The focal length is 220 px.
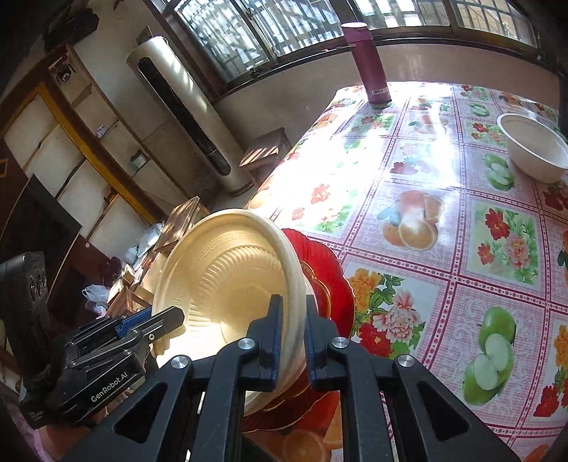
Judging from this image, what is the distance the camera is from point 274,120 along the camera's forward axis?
1583 mm

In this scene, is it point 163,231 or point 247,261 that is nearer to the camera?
point 247,261

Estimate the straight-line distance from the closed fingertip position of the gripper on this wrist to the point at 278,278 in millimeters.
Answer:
35

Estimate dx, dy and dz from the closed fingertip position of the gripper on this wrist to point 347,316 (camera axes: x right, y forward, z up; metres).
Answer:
(0.042, 0.026, -0.018)

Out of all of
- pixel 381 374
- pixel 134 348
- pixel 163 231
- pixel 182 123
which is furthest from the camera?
pixel 182 123

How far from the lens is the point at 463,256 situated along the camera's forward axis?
16.8cm

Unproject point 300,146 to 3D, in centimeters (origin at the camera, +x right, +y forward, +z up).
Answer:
(2.3, 41.5, 20.1)

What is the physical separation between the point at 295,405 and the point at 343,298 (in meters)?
0.09

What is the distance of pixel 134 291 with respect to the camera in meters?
1.30

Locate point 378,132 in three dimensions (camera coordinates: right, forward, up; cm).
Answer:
(16.9, 35.4, 21.5)

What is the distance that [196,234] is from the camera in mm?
175

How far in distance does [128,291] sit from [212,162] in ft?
4.17

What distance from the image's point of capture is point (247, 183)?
197.8 centimetres

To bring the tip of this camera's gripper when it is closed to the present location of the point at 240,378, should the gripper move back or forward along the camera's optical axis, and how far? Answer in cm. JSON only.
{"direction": "back", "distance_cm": 6.4}

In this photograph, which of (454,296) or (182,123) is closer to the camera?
(454,296)

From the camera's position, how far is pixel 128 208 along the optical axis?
1.51 meters

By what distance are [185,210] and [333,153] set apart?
1131 mm

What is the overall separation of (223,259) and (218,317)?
56 mm

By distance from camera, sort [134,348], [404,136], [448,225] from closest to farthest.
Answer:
1. [134,348]
2. [448,225]
3. [404,136]

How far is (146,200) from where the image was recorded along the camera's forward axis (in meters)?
1.59

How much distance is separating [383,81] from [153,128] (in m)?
1.85

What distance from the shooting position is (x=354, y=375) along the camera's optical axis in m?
0.06

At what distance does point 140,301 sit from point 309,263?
1.47 m

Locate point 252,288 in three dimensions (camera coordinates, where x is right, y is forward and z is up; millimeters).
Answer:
(-31, 179, -37)

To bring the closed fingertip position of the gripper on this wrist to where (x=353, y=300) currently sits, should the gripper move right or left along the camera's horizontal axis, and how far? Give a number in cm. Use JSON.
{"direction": "right", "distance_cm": 4.6}

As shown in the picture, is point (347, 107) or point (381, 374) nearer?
point (381, 374)

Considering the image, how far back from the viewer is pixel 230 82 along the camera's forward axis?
151.1 centimetres
